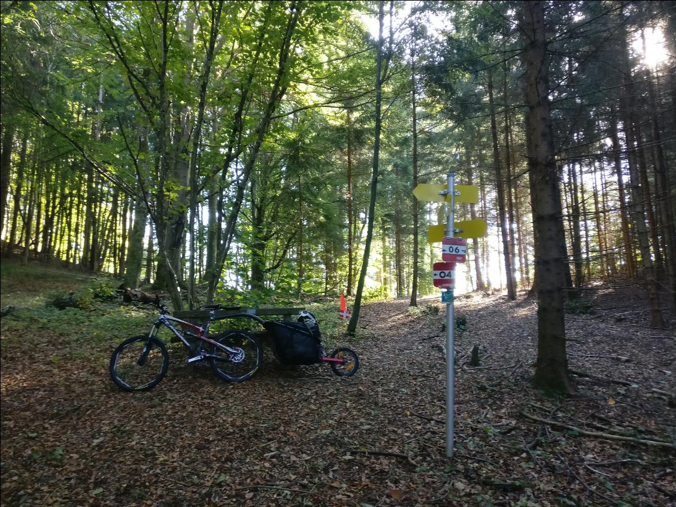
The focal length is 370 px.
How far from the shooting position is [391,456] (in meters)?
3.66

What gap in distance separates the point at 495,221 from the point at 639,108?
1356cm

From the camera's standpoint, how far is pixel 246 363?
6.10 m

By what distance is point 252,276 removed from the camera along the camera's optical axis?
10.9 m

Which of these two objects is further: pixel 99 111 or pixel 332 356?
pixel 99 111

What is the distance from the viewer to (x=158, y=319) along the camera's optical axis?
5460mm

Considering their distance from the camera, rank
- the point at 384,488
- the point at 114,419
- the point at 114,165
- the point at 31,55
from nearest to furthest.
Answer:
the point at 384,488 < the point at 114,419 < the point at 114,165 < the point at 31,55

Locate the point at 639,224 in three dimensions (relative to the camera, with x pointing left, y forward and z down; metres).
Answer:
(-5.39, 6.59, -0.52)

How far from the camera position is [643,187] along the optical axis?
7361 mm

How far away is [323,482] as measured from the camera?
10.9 feet

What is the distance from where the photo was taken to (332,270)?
64.6ft

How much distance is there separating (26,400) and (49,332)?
3538 millimetres

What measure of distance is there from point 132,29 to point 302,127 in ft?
12.0

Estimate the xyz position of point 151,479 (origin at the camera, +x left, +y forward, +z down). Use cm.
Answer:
(174, 345, 211)

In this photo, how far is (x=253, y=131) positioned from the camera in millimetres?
7048

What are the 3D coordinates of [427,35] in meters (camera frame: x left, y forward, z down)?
(-2.27, 9.32, -5.50)

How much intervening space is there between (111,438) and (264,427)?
1674 millimetres

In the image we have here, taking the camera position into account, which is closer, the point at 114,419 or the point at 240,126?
the point at 114,419

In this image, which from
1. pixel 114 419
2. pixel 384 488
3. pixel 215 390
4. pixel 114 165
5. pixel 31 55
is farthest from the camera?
pixel 31 55

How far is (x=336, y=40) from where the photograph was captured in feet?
31.0

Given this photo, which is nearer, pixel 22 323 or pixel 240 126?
pixel 240 126

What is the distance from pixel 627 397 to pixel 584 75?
540 centimetres

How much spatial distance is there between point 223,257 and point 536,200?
530cm
